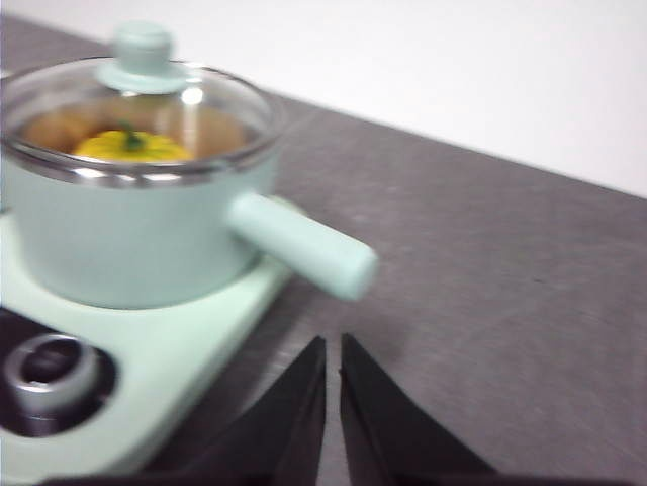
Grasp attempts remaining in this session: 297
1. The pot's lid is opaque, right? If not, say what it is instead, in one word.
Transparent
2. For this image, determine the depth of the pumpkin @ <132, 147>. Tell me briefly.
It's about 30.4 cm away.
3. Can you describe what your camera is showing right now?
I see a pale blue-green pot with a lid and a stubby handle, sitting on a similarly coloured base that has a round knob. Something yellow with a green stem is inside the pot. My dark gripper tips are at the bottom of the view, over a dark grey surface.
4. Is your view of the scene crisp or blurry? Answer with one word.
Blurry
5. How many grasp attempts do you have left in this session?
I have 297 grasp attempts left.
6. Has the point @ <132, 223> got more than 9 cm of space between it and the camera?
Yes.
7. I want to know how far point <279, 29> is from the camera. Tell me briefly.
Looks like 70.6 cm.
